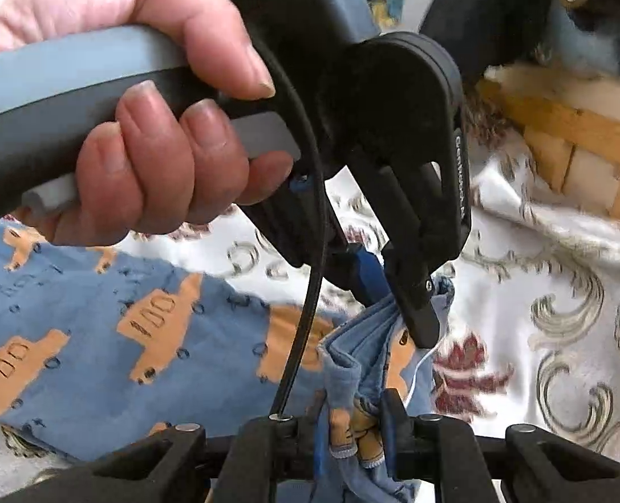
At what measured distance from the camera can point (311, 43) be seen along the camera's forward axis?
14.0cm

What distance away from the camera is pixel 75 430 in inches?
6.97

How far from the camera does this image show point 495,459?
0.079 metres

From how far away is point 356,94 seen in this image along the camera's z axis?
148 mm

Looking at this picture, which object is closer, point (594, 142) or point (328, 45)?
point (328, 45)

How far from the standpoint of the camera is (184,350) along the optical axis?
24.0cm

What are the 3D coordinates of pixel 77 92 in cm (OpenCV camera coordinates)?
(-5.8, -4.0, 9.1)

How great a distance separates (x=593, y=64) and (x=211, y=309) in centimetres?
58.8

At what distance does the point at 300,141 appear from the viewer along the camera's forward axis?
15.5 centimetres

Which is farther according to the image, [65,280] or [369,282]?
[65,280]

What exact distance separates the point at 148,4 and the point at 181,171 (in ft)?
0.182

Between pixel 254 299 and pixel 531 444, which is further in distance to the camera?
pixel 254 299

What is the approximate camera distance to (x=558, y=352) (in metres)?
0.247

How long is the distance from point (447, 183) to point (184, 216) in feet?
0.304

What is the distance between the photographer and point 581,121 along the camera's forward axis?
0.533 m

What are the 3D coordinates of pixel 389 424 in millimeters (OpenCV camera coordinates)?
(19, 43, 99)

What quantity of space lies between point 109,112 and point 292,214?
112 millimetres

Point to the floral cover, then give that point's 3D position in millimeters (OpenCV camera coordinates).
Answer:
(607,315), at (196, 38, 235)
